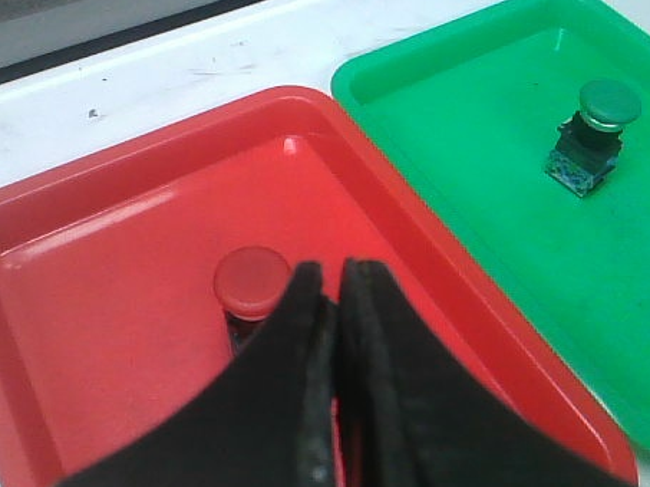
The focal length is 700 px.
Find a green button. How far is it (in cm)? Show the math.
Pixel: (609, 104)
Opposite edges: (580, 104), (640, 104)
Apparent size = 640 - 580 = 60 px
True size ≈ 3.6 cm
Distance = focal length × true size / apparent size = 700 × 3.6 / 60 = 42.0 cm
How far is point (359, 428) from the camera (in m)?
0.087
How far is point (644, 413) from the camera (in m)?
0.378
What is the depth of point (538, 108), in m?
0.535
